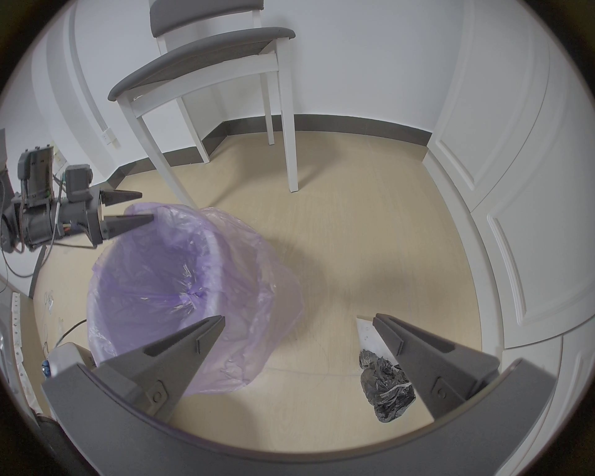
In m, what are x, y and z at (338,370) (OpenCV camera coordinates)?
(0.084, 0.267, 0.263)

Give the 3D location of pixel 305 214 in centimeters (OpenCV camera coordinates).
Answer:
(2.3, -7.0, 46.9)

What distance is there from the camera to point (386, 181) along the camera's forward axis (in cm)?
53.7

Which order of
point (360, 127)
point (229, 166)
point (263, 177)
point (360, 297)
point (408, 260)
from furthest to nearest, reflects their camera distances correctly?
point (360, 127), point (229, 166), point (263, 177), point (408, 260), point (360, 297)

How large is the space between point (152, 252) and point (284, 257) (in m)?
0.283

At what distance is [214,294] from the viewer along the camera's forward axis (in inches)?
4.70

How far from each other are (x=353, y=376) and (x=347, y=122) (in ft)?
3.259

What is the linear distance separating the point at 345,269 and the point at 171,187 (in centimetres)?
50.5

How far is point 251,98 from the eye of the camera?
63.6cm

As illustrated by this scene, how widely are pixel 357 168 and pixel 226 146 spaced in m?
0.670

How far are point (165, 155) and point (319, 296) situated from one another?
97.1 centimetres

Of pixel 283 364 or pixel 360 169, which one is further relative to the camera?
pixel 360 169

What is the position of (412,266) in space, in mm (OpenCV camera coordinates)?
(304, 75, 365)

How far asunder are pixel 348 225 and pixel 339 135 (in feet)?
1.909

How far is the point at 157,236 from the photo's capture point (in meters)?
0.186

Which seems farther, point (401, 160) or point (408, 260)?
point (401, 160)

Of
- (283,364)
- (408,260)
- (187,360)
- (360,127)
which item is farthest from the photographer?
(360,127)

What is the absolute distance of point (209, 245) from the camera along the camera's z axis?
0.152 m

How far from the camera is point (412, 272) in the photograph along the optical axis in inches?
14.09

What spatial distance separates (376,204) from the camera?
1.564ft

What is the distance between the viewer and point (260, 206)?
49.5 centimetres

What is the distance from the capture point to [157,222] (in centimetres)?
17.8
